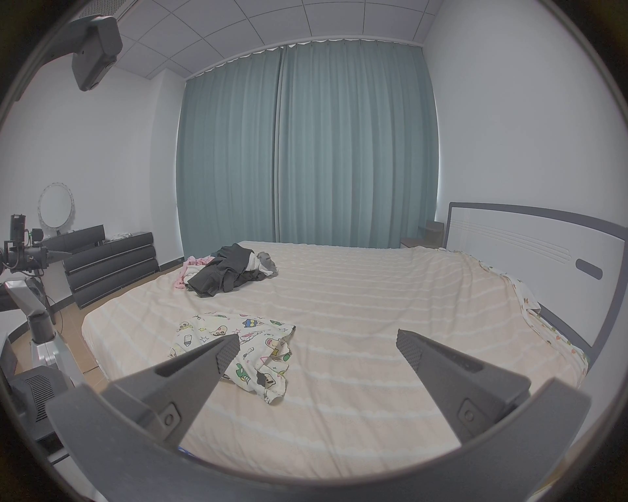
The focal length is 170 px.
Question: Distance of the point at 438,264 from the lens? Answer in inches.
Answer: 32.3 inches

Question: How much distance lies between the point at 345,314 and the point at 461,219, point to point? Answer in inches.
Answer: 51.6 inches

Question: Is the point at 345,314 more distant from the camera than 50 inches?
Answer: no

Question: What depth does the camera see the point at 351,211 at? Answer in inches.
Answer: 66.5 inches

Question: What's the camera depth reading for the point at 461,219? Answer in inches.
Answer: 42.9 inches

Question: The point at 302,268 — depth? Answer in inches.
Answer: 38.1 inches

Question: Say whether the point at 160,249 is located less than 50 inches from the camera that shot this.
Answer: no

